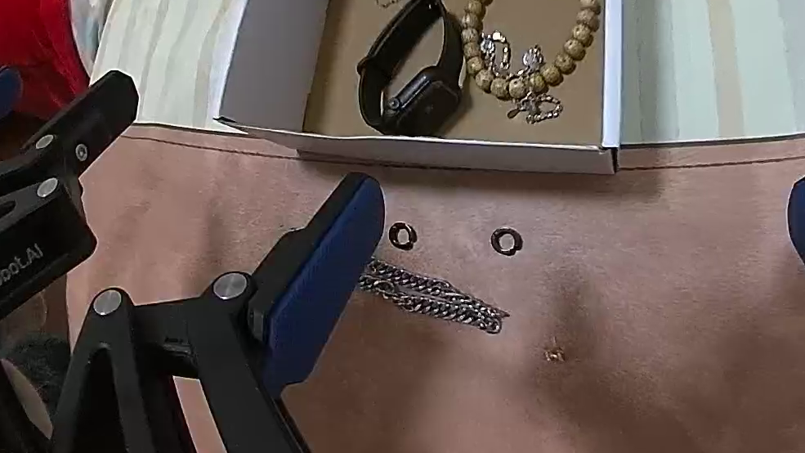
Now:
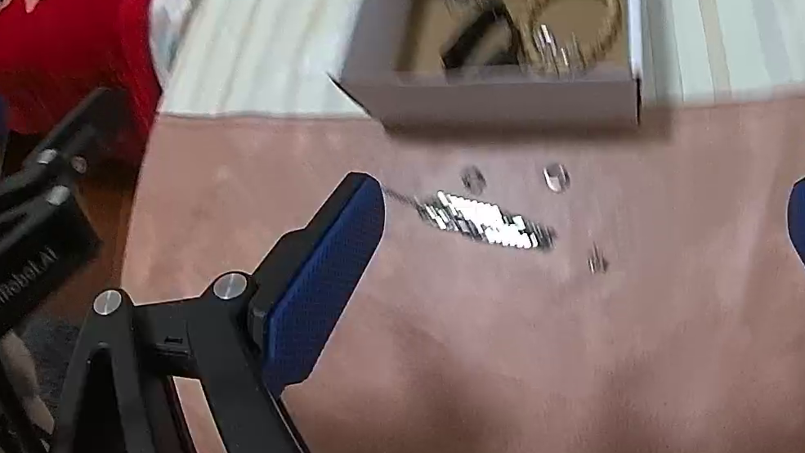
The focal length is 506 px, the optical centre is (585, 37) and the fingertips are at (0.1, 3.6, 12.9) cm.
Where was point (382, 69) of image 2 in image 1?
[286, 87]
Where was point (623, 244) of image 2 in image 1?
[591, 334]
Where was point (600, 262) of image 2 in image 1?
[561, 353]
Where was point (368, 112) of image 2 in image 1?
[272, 140]
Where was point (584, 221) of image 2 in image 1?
[542, 300]
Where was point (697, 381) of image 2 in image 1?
out of view
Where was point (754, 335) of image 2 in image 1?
[745, 441]
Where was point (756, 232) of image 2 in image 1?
[759, 321]
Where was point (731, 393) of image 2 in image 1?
out of view
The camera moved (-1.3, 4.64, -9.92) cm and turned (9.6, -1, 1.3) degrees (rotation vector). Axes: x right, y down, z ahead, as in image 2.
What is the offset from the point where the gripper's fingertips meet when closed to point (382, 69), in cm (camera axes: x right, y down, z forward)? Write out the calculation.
Same point in image 1: (286, 87)
Lens distortion: noticeable, but triangulation still works here
Corrected for the turn = (286, 87) rotated by (-9.6, 1, -1.3) degrees = (291, 181)
Parallax in y = 181 - 69 = 112 px
Pixels from centre = 181 - 37 = 144 px
Depth = (focal length * move down - pixels from centre * move ahead) / parallax = (506 * 4.64 - 144 * (-9.92)) / 112 = (2347.84 - (-1428.48)) / 112 = 3776.32 / 112 = 33.7 cm
Right of the camera: about -14.4 cm
Down from the camera: about 2.3 cm
From the fingertips = (right, down, depth) - fingertips = (-14.4, 2.3, 33.7) - (0.1, 3.6, 12.9) = (-14.5, -1.3, 20.8) cm
Between the fingers? no
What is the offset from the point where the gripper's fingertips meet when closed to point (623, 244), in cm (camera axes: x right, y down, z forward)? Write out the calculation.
Same point in image 1: (591, 334)
Lens distortion: too large to triangulate
Estimated depth: about 27.7 cm
Right of the camera: about 2.3 cm
Down from the camera: about 12.1 cm
From the fingertips = (right, down, depth) - fingertips = (2.3, 12.1, 27.7) - (0.1, 3.6, 12.9) = (2.2, 8.5, 14.8) cm
Between the fingers? no
